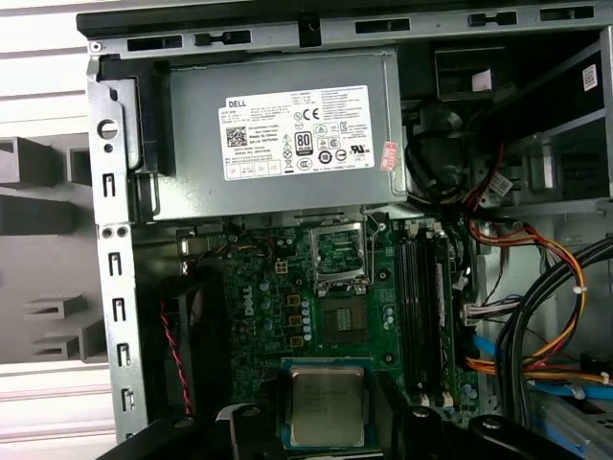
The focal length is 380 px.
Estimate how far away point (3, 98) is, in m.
0.349
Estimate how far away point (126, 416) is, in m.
0.181
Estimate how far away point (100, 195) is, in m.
0.180
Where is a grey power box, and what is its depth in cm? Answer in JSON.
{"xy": [297, 131], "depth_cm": 19.4}
